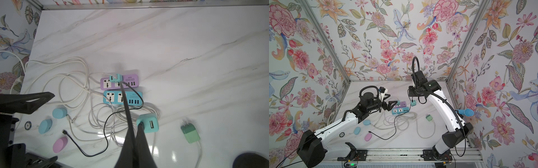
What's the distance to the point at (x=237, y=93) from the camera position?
About 32.7 centimeters from the camera.
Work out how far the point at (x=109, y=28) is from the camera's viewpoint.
The camera is 45.8 centimeters from the point at (x=109, y=28).
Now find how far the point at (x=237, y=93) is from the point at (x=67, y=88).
That's roughly 69.1 centimeters.
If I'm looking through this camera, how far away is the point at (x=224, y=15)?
About 37.1 centimeters.
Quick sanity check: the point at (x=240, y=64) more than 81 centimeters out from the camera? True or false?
False
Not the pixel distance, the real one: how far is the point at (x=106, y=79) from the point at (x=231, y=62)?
My estimate is 47.7 centimeters.
